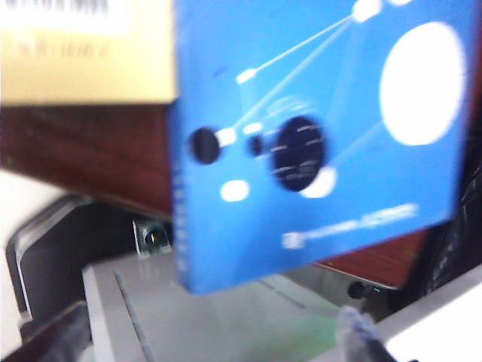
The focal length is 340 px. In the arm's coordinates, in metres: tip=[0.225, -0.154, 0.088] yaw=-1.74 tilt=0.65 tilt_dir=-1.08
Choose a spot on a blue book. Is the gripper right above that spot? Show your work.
Blue book: pixel (316, 136)
Where the gripper would land: (174, 275)
Offset right in the image ≈ 0.058 m
Offset up in the image ≈ 0.052 m
Image right, in the arm's axes = (cos(yaw), sin(yaw)) = (cos(-1.74), sin(-1.74)) = (-0.168, -0.986)
Image up, in the arm's axes = (-sin(yaw), cos(yaw)) = (0.986, -0.168)
Move = offset right * image right + offset up * image up = 0.058 * (-0.168, -0.986) + 0.052 * (0.986, -0.168) = (0.042, -0.066) m
Goal = tip + move = (0.225, -0.154) + (0.042, -0.066) = (0.267, -0.220) m
Distance to move = sqrt(0.042^2 + (-0.066)^2) = 0.078 m
Lined up (within 0.02 m)? 0.078 >= 0.02, so no
